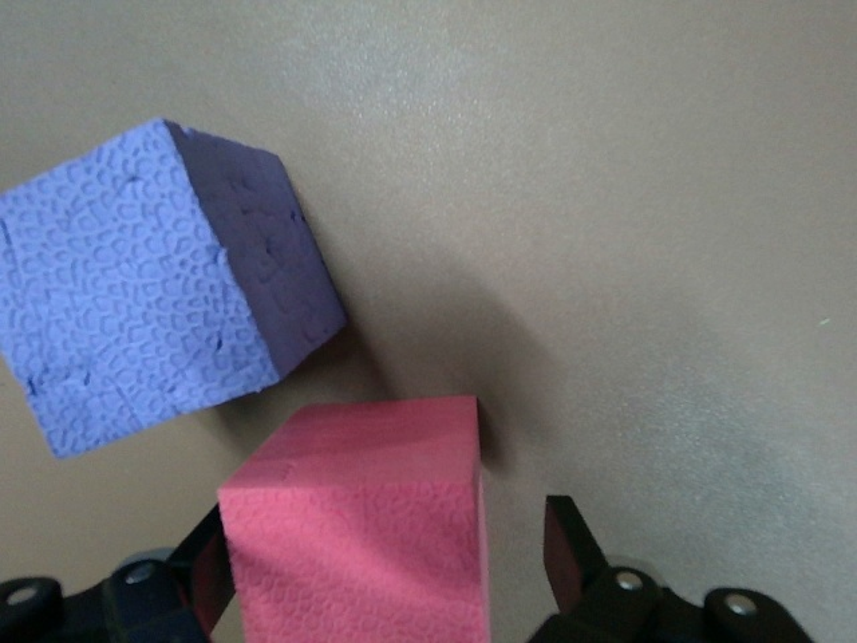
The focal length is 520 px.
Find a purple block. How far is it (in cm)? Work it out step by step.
Pixel: (168, 288)
Endpoints: (96, 148), (205, 406)
Size in pixels = sqrt((205 - 96)^2 + (406 - 148)^2) = 280 px
Physical size ≈ 5.7 cm
Distance from the camera = focal length * physical size / size in pixels = 520 * 5.7 / 280 = 10.6 cm
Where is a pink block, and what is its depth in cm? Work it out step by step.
Pixel: (352, 515)
Endpoints: (226, 534), (483, 518)
Size in pixels = sqrt((483 - 226)^2 + (534 - 518)^2) = 257 px
Physical size ≈ 6.0 cm
Distance from the camera = focal length * physical size / size in pixels = 520 * 6.0 / 257 = 12.1 cm
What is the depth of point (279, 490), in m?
0.117
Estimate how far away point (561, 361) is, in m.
0.164
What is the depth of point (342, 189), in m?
0.161
